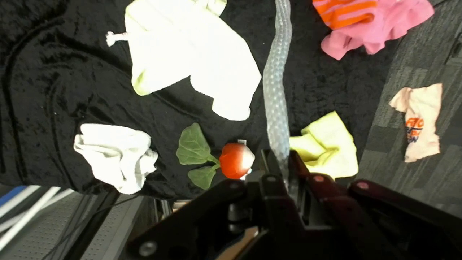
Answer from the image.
**Question:** If claim one is that the green leaf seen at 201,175 is narrower than the white cloth seen at 113,145 and claim two is that the green leaf is wider than the white cloth seen at 113,145, which is mistaken, claim two or claim one?
**Answer:** claim two

**Question:** If the length of the white cloth seen at 113,145 is found by multiplying the length of the green leaf by some factor, would a factor bigger than 1 be wrong?
**Answer:** no

